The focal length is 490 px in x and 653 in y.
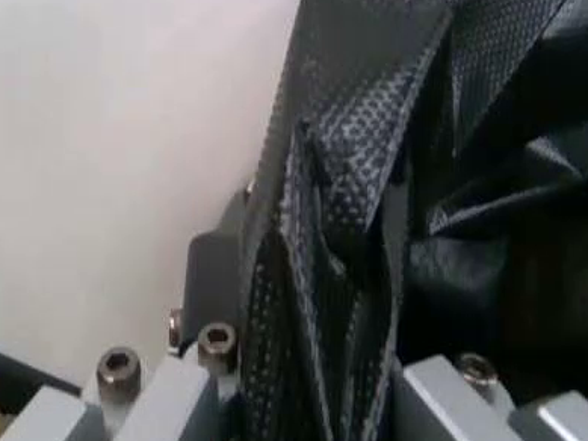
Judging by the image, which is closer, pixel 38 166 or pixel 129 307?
pixel 38 166

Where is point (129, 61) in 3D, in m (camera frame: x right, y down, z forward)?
(-0.100, -0.073, 0.288)

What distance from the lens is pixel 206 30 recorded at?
28.8cm

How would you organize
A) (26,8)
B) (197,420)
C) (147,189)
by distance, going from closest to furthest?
(197,420) < (26,8) < (147,189)

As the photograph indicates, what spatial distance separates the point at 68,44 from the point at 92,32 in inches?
0.64

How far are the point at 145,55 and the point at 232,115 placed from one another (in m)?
0.061

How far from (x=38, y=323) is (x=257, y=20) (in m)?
0.255

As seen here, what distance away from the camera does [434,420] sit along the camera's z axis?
0.269 ft

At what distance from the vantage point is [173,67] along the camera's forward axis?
29.5 centimetres

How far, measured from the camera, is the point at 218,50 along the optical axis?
0.968 ft

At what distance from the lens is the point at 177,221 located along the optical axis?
0.348m

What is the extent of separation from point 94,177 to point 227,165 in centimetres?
9.2

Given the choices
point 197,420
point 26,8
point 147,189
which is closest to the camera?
point 197,420

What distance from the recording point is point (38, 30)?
27.1 cm

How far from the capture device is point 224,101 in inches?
12.25

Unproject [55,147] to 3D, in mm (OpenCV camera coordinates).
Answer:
(-158, -37, 306)

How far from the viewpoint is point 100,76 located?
29.0 centimetres

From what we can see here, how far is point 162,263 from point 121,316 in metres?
0.055

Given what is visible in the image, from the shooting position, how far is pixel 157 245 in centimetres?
35.5

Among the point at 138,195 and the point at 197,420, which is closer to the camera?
the point at 197,420

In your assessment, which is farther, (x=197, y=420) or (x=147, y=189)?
(x=147, y=189)

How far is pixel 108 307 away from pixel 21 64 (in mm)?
159

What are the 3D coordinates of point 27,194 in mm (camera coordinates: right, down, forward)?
(-185, -14, 319)
